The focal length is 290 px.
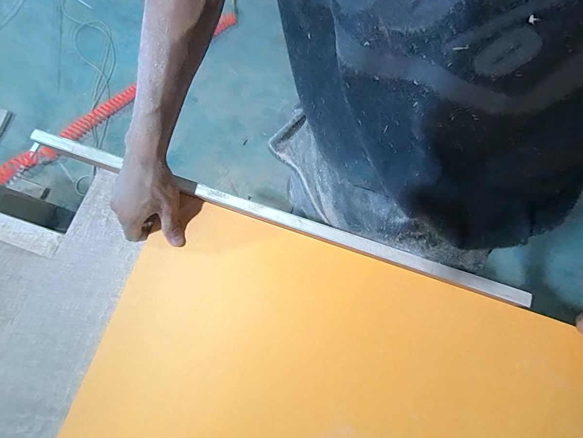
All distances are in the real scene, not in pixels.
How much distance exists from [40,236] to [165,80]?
13.21 inches

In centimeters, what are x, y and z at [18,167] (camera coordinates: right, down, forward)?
(-118.3, -22.7, 127.1)

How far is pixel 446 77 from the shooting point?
210 mm

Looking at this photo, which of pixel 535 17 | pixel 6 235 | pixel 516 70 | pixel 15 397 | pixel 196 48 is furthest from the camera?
pixel 6 235

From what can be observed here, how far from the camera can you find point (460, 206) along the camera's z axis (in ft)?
0.96

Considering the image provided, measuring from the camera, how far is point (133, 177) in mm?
346

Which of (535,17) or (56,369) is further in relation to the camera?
(56,369)

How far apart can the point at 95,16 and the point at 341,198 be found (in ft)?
6.09

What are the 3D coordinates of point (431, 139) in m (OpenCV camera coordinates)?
(0.127, -0.072, 0.263)

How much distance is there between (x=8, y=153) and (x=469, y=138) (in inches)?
71.38

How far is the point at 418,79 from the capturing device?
0.23 m

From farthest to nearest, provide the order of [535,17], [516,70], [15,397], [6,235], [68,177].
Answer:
[68,177] > [6,235] > [15,397] > [516,70] > [535,17]

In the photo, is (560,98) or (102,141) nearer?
(560,98)

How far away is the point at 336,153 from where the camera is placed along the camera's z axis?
0.32 meters

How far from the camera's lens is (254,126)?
4.604 feet

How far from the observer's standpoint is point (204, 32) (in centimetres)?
33.0

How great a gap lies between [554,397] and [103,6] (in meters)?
2.21

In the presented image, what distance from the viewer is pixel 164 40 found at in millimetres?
308

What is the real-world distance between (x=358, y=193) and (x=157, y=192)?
247 mm

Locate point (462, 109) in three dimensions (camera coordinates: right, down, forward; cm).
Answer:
(12.9, -8.3, 21.9)

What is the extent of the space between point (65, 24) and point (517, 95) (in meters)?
2.04

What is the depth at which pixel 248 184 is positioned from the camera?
1.32 meters

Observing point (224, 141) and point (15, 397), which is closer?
point (15, 397)
